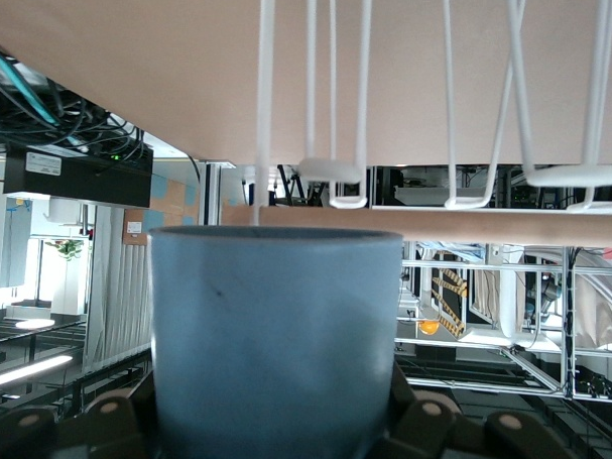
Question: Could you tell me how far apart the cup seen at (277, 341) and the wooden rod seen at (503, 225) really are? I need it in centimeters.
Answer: A straight line from the cup seen at (277, 341) to the wooden rod seen at (503, 225) would be 11.4 cm long.

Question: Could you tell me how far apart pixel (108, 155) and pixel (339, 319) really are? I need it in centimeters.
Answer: A straight line from pixel (108, 155) to pixel (339, 319) would be 69.1 cm long.

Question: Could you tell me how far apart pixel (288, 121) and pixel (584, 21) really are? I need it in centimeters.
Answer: A straight line from pixel (288, 121) to pixel (584, 21) would be 35.2 cm long.

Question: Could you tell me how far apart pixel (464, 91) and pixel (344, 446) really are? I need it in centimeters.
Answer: A straight line from pixel (464, 91) to pixel (344, 446) would be 42.3 cm long.

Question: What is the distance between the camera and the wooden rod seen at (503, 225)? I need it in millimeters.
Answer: The wooden rod seen at (503, 225) lies at roughly 159 mm from the camera.

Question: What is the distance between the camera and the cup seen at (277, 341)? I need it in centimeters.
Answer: The distance from the camera to the cup seen at (277, 341) is 9.2 cm.

